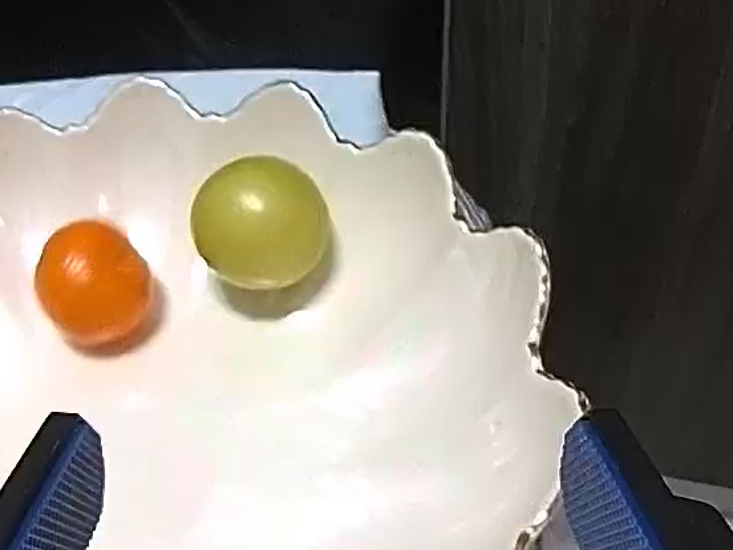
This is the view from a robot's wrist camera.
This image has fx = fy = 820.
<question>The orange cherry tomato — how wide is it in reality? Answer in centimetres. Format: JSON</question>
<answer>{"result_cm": 4.7}</answer>
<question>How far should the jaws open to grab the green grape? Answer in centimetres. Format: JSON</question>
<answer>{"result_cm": 4.6}</answer>
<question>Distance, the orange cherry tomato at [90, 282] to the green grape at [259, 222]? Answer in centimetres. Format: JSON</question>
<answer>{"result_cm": 6.5}</answer>
